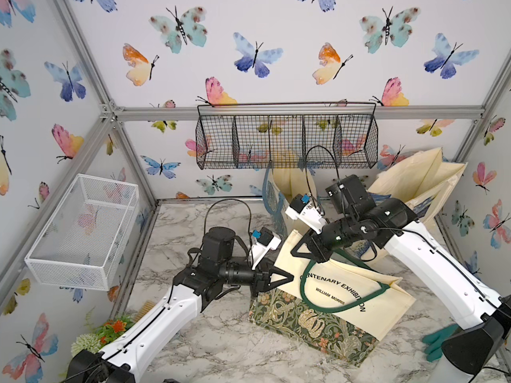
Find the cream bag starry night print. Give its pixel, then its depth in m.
(425, 175), 1.072 m
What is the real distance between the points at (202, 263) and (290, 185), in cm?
64.1
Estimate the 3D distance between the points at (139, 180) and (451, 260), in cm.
108.2
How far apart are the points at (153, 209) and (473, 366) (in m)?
1.190
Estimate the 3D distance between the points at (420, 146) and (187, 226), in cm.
90.6
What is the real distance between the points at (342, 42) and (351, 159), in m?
0.398
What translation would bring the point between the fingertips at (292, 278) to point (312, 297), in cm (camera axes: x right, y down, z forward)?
5.0, 5.3, 3.1
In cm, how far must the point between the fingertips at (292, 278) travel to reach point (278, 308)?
8.2
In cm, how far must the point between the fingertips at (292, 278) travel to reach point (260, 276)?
10.3
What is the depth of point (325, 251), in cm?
63.6
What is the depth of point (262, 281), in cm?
65.1
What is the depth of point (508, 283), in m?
0.879
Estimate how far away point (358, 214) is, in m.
0.559
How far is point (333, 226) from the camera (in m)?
0.620
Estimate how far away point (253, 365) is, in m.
0.833
